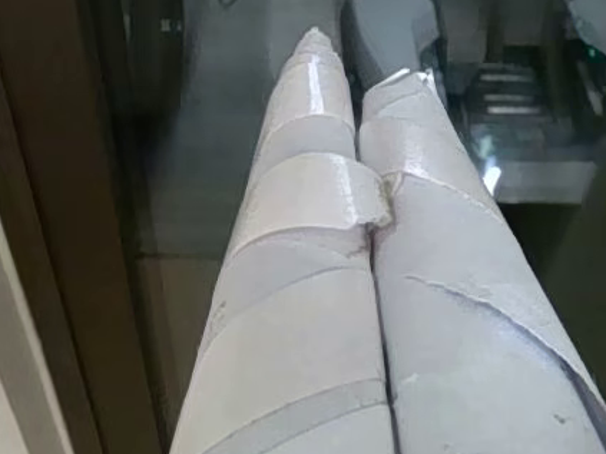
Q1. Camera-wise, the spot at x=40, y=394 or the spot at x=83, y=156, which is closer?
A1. The spot at x=83, y=156

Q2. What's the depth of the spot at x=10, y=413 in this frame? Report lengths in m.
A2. ~0.830 m

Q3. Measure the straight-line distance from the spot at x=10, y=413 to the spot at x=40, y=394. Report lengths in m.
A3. ~0.105 m

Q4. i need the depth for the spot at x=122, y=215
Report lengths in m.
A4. ~0.780 m

